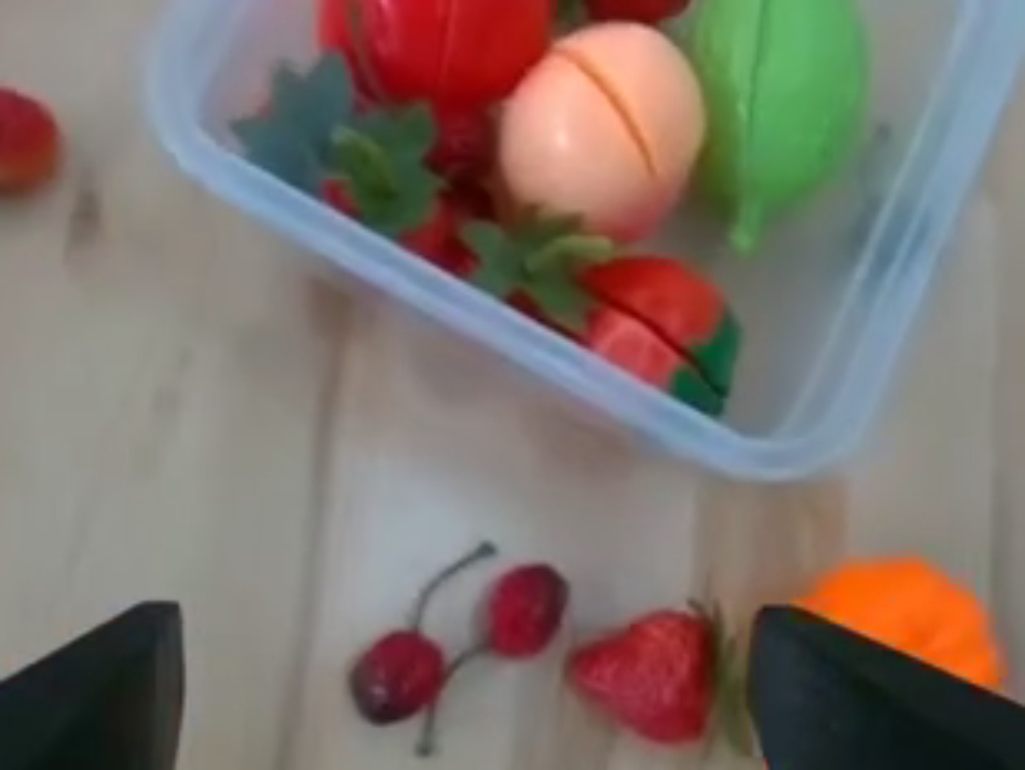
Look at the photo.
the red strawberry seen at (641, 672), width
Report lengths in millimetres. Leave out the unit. 35
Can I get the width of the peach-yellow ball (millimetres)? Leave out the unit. 45
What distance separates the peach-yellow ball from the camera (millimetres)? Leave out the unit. 244
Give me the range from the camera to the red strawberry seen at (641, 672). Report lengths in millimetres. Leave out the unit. 254
